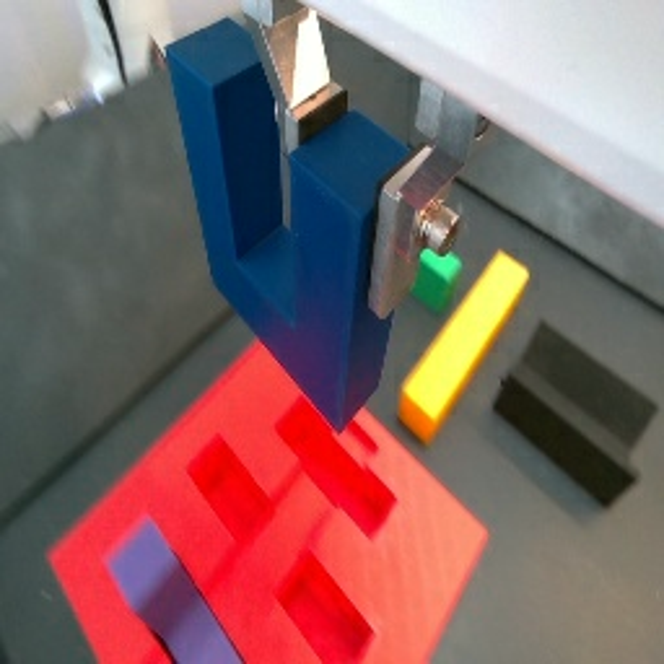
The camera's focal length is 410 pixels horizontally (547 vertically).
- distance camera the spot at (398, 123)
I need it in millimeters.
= 624
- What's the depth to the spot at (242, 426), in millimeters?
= 344
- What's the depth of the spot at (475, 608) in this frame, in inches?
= 13
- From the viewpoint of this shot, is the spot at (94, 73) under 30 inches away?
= yes
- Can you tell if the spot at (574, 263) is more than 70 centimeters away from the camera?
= no
